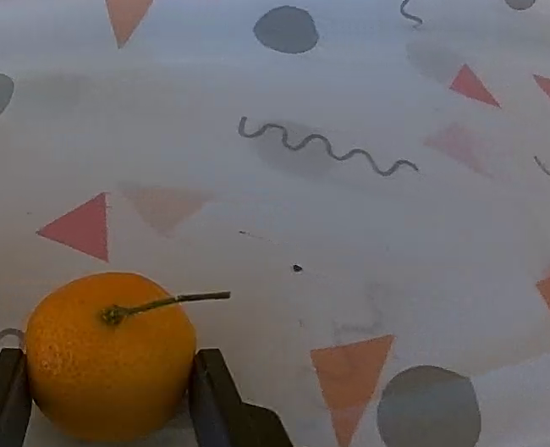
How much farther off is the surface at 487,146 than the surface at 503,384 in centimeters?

That's about 6.6 centimeters.

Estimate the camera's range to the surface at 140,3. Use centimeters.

Roughly 20.9 centimeters from the viewpoint.

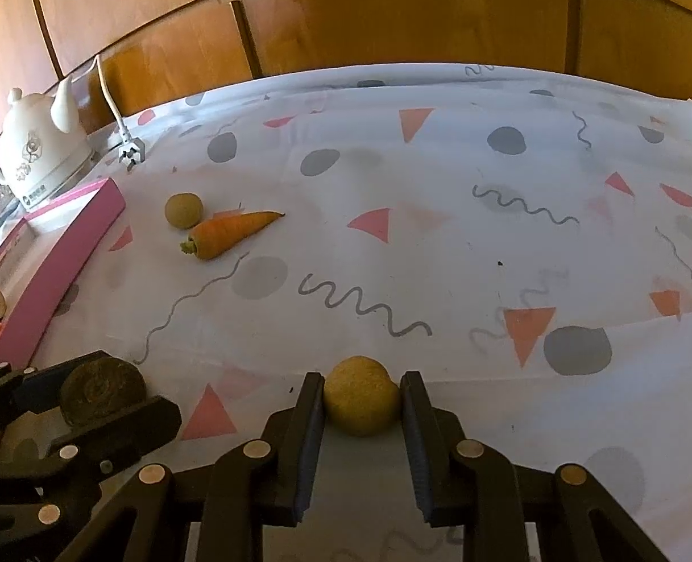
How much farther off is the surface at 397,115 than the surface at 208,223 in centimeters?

That's about 4.6 centimeters.

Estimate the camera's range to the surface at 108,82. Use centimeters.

Roughly 39.1 centimeters from the viewpoint.

